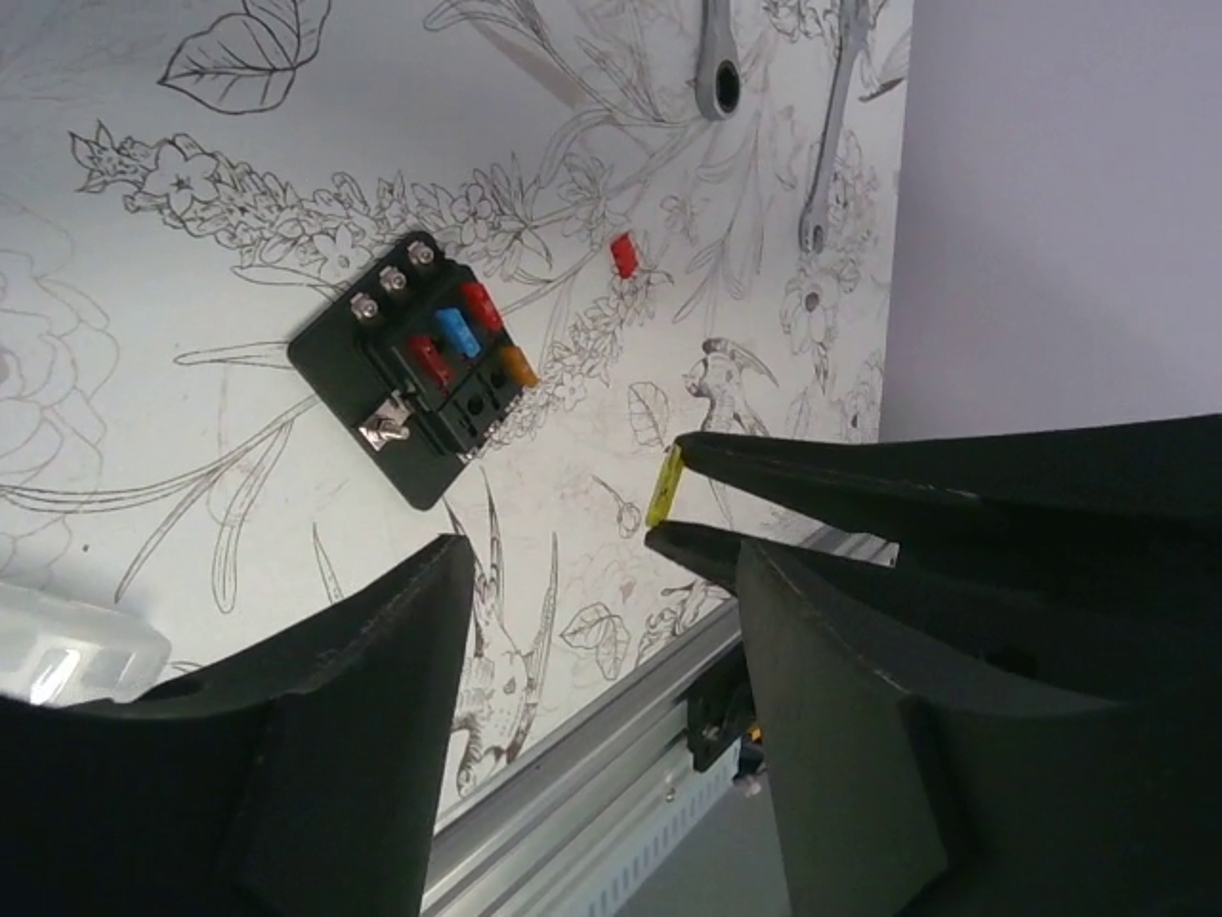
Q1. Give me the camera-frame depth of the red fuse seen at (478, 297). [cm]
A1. 27 cm

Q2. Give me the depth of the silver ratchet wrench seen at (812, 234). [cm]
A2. 53 cm

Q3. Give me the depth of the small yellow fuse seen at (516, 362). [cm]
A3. 29 cm

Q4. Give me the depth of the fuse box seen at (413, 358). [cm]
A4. 26 cm

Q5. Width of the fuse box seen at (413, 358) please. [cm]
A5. 7 cm

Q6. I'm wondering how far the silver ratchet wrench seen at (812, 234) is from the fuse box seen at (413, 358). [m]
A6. 0.36 m

